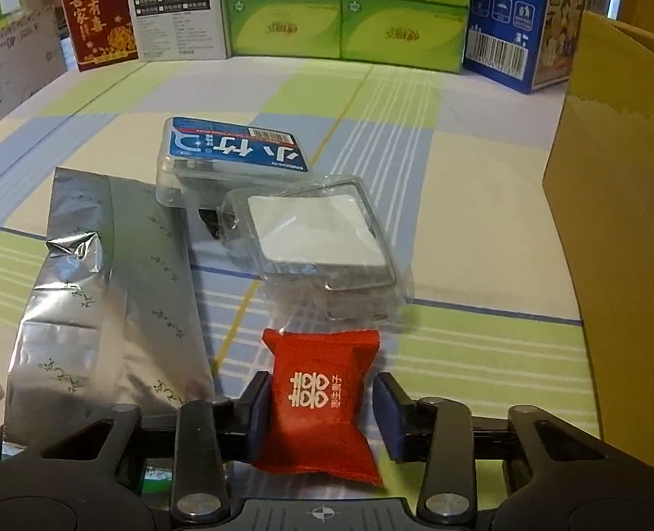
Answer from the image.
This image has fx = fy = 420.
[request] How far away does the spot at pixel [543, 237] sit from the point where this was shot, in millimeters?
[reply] 230 millimeters
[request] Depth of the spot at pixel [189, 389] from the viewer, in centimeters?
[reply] 14.5 centimeters
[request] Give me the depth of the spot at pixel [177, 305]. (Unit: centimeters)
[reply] 17.1 centimeters
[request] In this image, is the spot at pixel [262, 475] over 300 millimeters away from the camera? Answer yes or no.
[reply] No
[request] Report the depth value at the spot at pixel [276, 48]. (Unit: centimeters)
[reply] 43.3 centimeters
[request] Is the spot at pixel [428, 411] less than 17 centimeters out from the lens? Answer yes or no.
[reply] Yes
